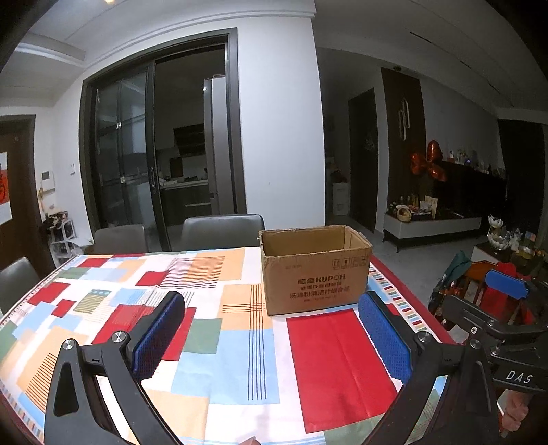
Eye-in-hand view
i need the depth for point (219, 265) 69.2 centimetres
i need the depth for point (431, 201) 211.3 centimetres
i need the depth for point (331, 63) 232.3 centimetres
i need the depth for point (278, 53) 114.8 centimetres
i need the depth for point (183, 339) 37.5 centimetres
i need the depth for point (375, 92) 210.5 centimetres
